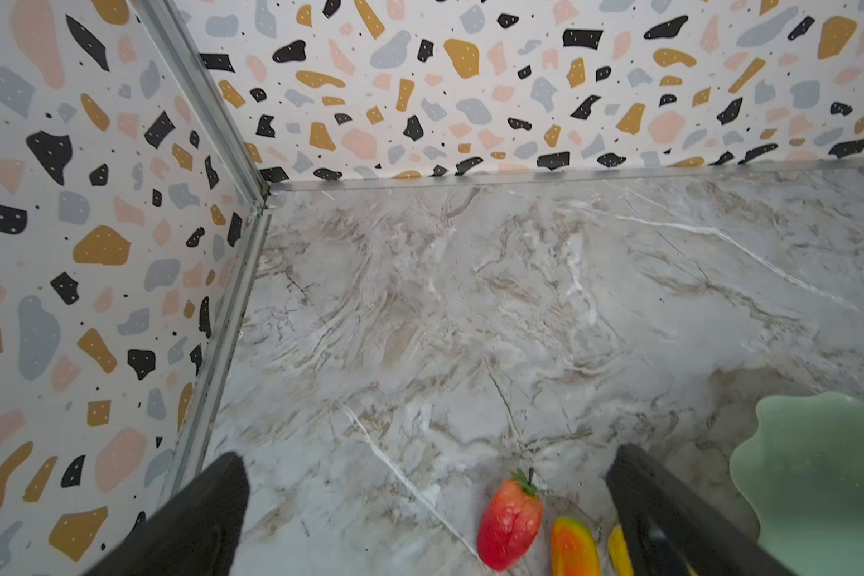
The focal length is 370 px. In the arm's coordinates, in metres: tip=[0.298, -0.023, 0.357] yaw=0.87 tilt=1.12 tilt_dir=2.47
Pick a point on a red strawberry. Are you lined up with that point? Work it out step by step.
Red strawberry: pixel (511, 521)
Where the gripper would land if lowered straight down: (440, 542)
Error right in the image ≈ 0.065 m
Error up in the image ≈ 0.012 m
Image right, in the arm's axes = (cos(yaw), sin(yaw)) = (cos(0.87), sin(0.87)) = (0.645, 0.764)
Image up, in the arm's axes = (-sin(yaw), cos(yaw)) = (-0.764, 0.645)
Move = error right × image right + error up × image up = 0.065 × (0.645, 0.764) + 0.012 × (-0.764, 0.645) = (0.033, 0.057) m
Goal = tip + move = (0.298, -0.023) + (0.033, 0.057) = (0.331, 0.034) m
Length of the move = √(0.033² + 0.057²) = 0.066 m
Lined up (within 0.02 m)? 0.066 ≥ 0.02, so no
